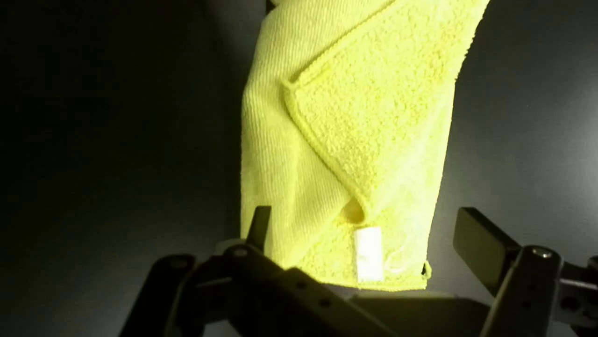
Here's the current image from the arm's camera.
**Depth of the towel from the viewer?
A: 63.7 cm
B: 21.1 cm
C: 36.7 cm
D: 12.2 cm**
B: 21.1 cm

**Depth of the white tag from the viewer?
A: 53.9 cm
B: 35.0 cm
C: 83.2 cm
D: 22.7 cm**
D: 22.7 cm

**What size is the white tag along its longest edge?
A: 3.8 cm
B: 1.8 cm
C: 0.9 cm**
A: 3.8 cm

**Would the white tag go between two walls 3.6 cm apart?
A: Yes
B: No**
A: Yes

